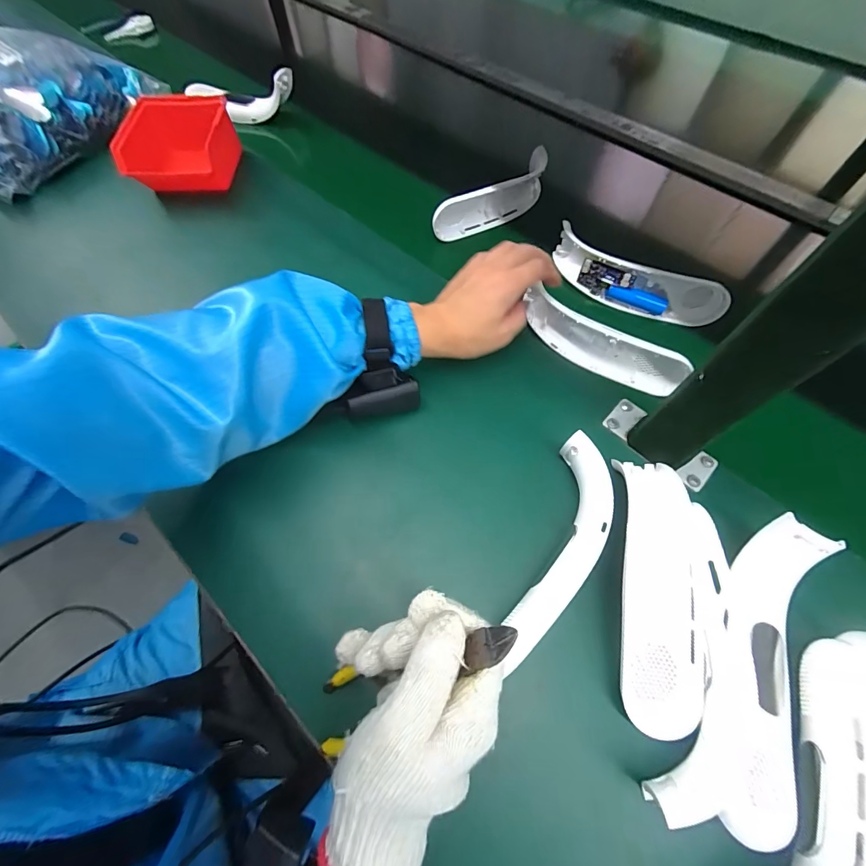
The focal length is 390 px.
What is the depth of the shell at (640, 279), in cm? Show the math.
Opposite edges: (554, 249), (720, 318)
Physical size ≈ 20.3 cm
Size in pixels = √((720 − 554)² + (318 − 249)²) = 180 px
Depth = focal length × physical size ÷ size in pixels = 390 × 20.3 ÷ 180 = 44.0 cm
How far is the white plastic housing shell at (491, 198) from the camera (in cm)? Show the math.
Opposite edges: (432, 230), (547, 163)
Physical size ≈ 17.2 cm
Size in pixels = √((547 − 432)² + (230 − 163)²) = 133 px
Depth = focal length × physical size ÷ size in pixels = 390 × 17.2 ÷ 133 = 50.4 cm
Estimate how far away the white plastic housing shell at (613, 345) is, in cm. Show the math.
Opposite edges: (524, 298), (687, 378)
Physical size ≈ 18.9 cm
Size in pixels = √((687 − 524)² + (378 − 298)²) = 182 px
Depth = focal length × physical size ÷ size in pixels = 390 × 18.9 ÷ 182 = 40.5 cm
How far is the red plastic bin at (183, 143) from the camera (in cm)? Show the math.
Opposite edges: (109, 144), (241, 144)
Physical size ≈ 18.1 cm
Size in pixels = 241 − 109 = 132 px
Depth = focal length × physical size ÷ size in pixels = 390 × 18.1 ÷ 132 = 53.5 cm
